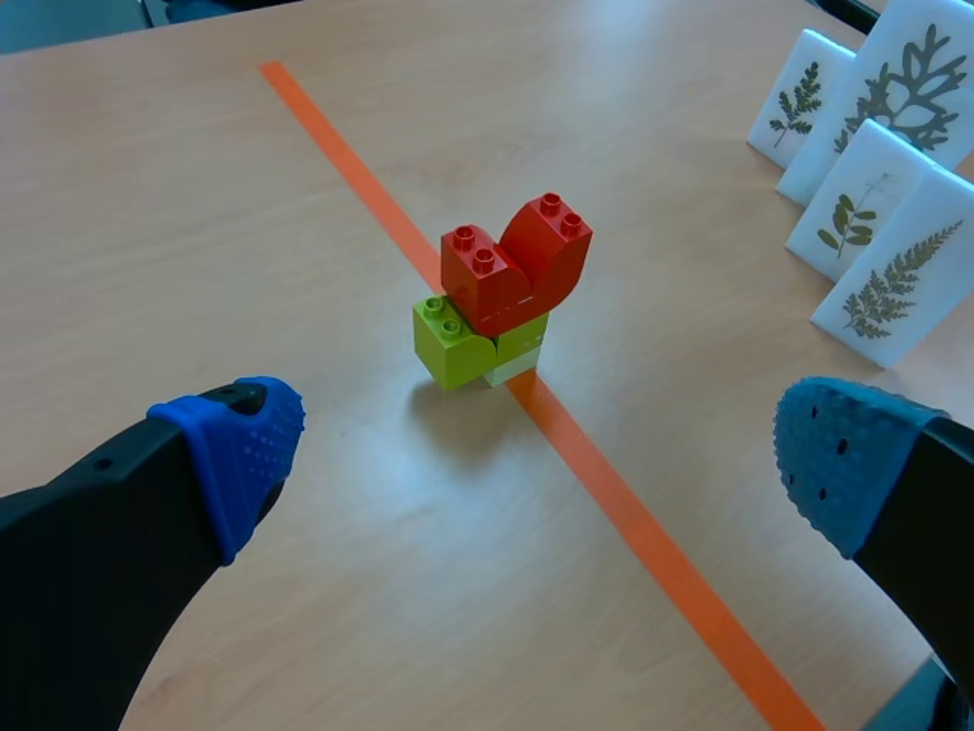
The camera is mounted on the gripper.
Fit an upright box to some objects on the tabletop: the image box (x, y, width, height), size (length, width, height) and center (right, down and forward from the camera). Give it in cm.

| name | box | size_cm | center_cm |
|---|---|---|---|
| red and green toy block | [412, 193, 180, 197] | [7.4, 3.1, 10.3] | [0.3, -2.4, 29.6] |

